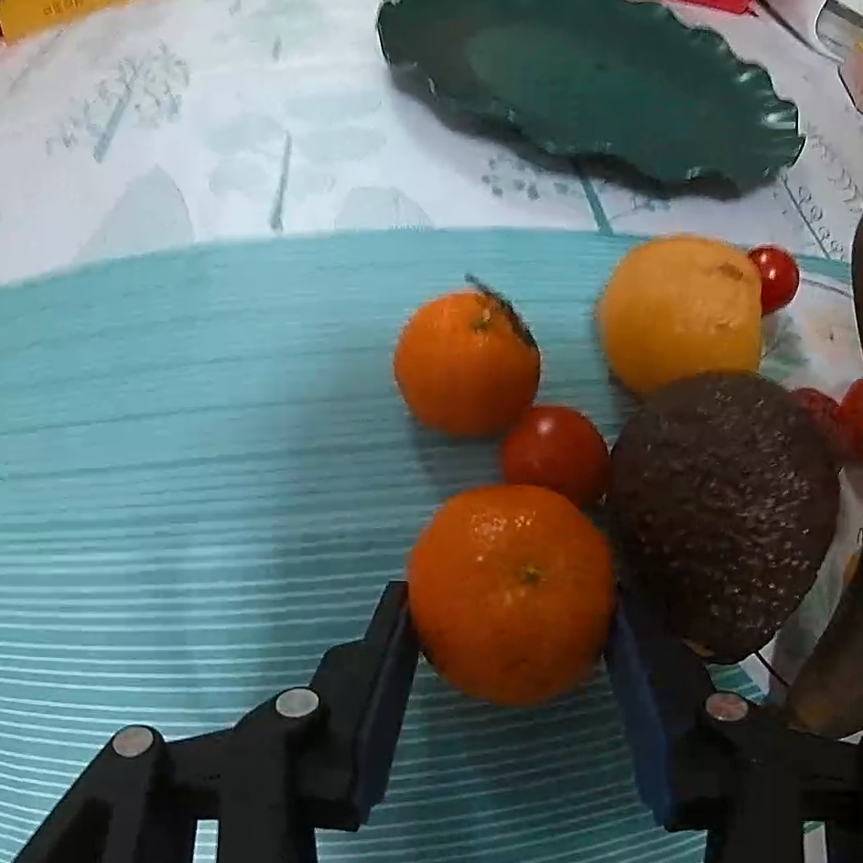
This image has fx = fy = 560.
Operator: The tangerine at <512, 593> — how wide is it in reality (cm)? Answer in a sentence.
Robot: A grasp on the tangerine at <512, 593> requires a jaw opening of about 4 cm.
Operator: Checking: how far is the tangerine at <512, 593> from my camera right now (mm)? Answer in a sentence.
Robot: The tangerine at <512, 593> has a depth from the camera of 101 mm.
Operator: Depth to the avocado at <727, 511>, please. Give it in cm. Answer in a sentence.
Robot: The estimated depth of the avocado at <727, 511> from the camera is 11 cm.
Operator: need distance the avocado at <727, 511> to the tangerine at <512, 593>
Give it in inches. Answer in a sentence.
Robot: Measured in 3D, the distance from the avocado at <727, 511> to the tangerine at <512, 593> is 2 in.
